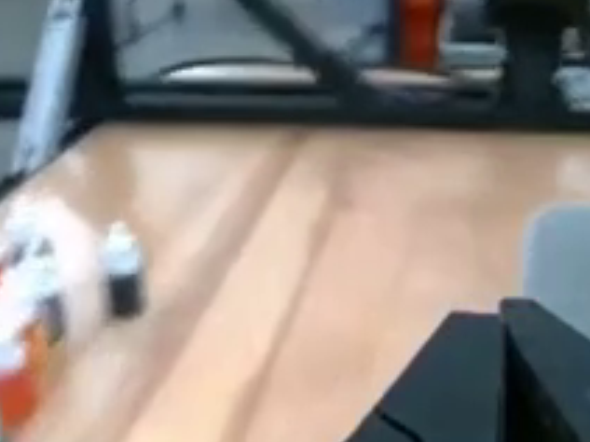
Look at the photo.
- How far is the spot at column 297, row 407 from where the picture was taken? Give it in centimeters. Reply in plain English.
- It's roughly 40.0cm from the lens.
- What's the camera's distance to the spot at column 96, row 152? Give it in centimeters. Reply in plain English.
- 71.5cm.
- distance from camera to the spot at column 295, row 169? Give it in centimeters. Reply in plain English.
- It's 65.9cm away.
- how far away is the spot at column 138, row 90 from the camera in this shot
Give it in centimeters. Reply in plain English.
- Its depth is about 80.5cm.
